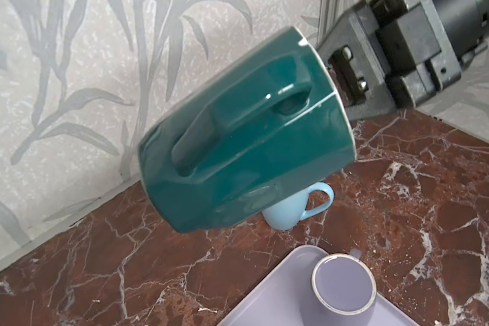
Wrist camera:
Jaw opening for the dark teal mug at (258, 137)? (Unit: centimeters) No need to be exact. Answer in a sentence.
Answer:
To grasp the dark teal mug at (258, 137), the gripper must open about 7 centimeters.
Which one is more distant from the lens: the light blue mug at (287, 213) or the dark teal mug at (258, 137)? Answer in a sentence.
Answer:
For the light blue mug at (287, 213) versus the dark teal mug at (258, 137), the deeper object is the light blue mug.
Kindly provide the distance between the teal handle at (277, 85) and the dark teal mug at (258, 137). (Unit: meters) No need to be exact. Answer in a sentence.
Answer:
The real-world distance between the teal handle at (277, 85) and the dark teal mug at (258, 137) is approximately 0.03 meters.
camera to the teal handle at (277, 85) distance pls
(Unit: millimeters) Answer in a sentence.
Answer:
The estimated depth of the teal handle at (277, 85) from the camera is 138 millimeters.
